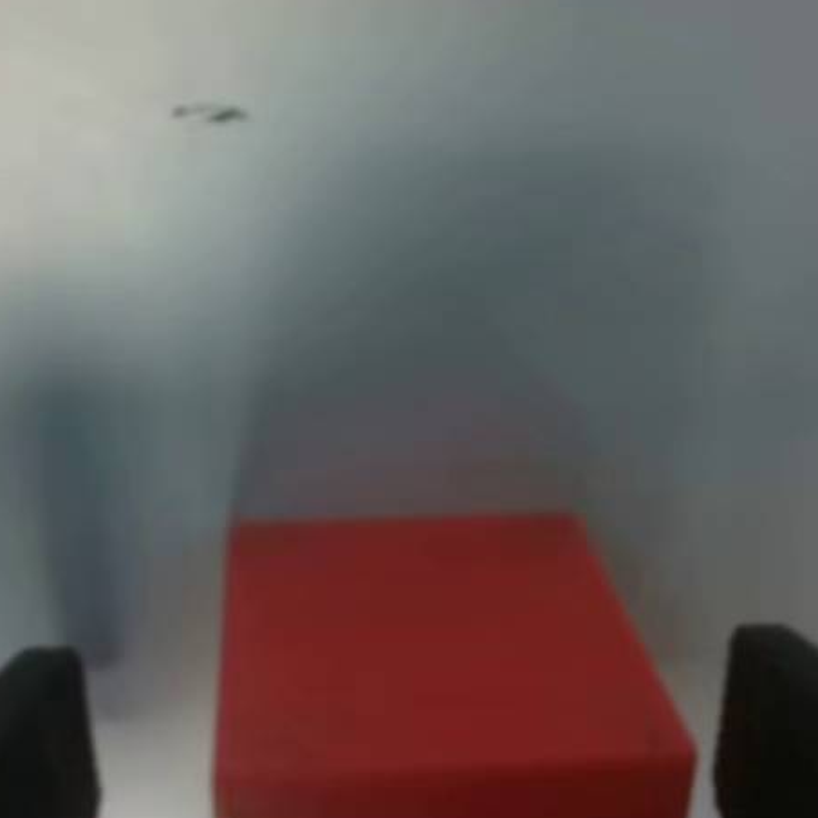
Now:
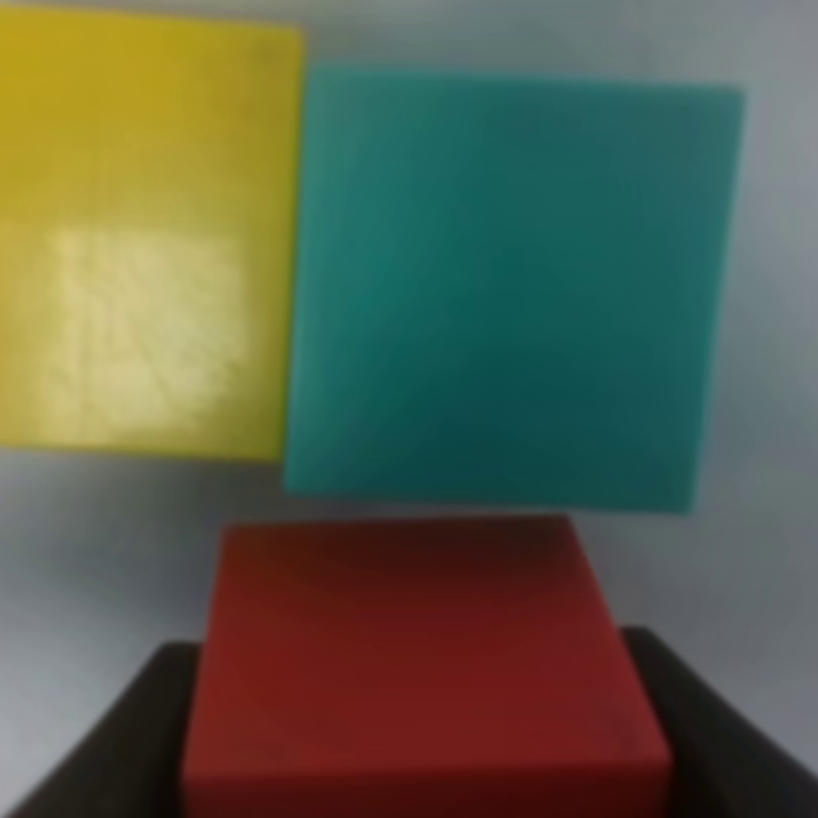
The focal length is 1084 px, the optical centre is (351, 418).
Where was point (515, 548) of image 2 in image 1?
moved
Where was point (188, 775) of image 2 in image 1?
on the gripper
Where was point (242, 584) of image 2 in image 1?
moved
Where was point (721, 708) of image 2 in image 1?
on the gripper
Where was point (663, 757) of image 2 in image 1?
on the gripper
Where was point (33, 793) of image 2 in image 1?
on the gripper
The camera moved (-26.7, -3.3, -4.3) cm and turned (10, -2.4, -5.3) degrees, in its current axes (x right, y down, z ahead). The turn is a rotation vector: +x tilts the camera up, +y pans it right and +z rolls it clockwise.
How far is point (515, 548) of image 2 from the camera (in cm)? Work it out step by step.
Same point in image 1: it moved, so can't triangulate
Depth ≈ 11.7 cm
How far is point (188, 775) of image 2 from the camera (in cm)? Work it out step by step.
Same point in image 1: it moves with the camera, so can't triangulate
Depth ≈ 9.0 cm
